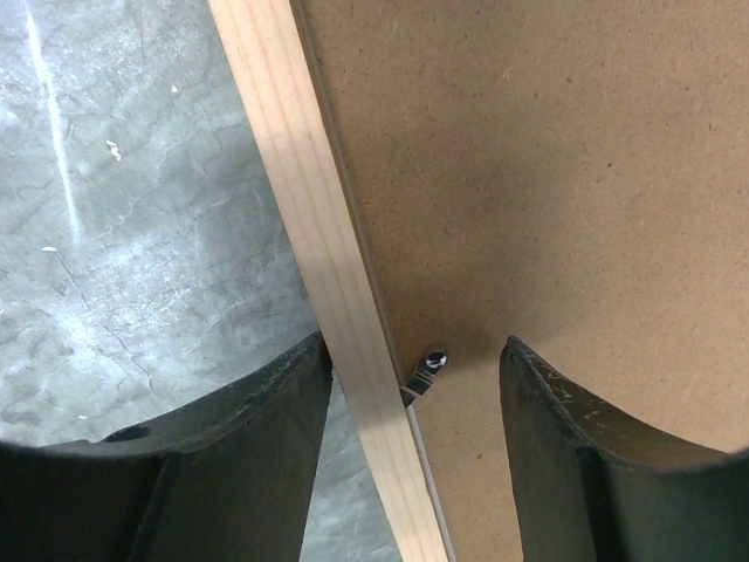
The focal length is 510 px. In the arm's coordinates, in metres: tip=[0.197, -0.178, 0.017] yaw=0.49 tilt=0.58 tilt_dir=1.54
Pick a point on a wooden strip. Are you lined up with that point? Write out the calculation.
Wooden strip: at (256, 22)
Going straight down, the gripper lands at: (412, 337)
Gap right in the image ≈ -0.035 m
Gap up in the image ≈ 0.083 m
Image right, in the arm's axes = (cos(yaw), sin(yaw)) = (cos(0.49), sin(0.49)) = (0.882, 0.471)
Image up, in the arm's axes = (-sin(yaw), cos(yaw)) = (-0.471, 0.882)
Move = gap right · image right + gap up · image up = -0.035 · (0.882, 0.471) + 0.083 · (-0.471, 0.882) = (-0.070, 0.057) m
Target = tip + move = (0.197, -0.178) + (-0.070, 0.057) = (0.127, -0.121) m
Length of the move = √((-0.070)² + 0.057²) = 0.090 m
Lined up (within 0.02 m)? 0.090 ≥ 0.02, so no
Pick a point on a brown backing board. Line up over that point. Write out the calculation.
Brown backing board: at (643, 166)
Going straight down, the gripper lands at: (412, 337)
Gap right in the image ≈ 0.068 m
Gap up in the image ≈ 0.050 m
Image right, in the arm's axes = (cos(yaw), sin(yaw)) = (cos(0.49), sin(0.49)) = (0.882, 0.471)
Image up, in the arm's axes = (-sin(yaw), cos(yaw)) = (-0.471, 0.882)
Move = gap right · image right + gap up · image up = 0.068 · (0.882, 0.471) + 0.050 · (-0.471, 0.882) = (0.036, 0.076) m
Target = tip + move = (0.197, -0.178) + (0.036, 0.076) = (0.233, -0.102) m
Length of the move = √(0.036² + 0.076²) = 0.084 m
Lined up before the move (within 0.02 m)? 0.084 ≥ 0.02, so no
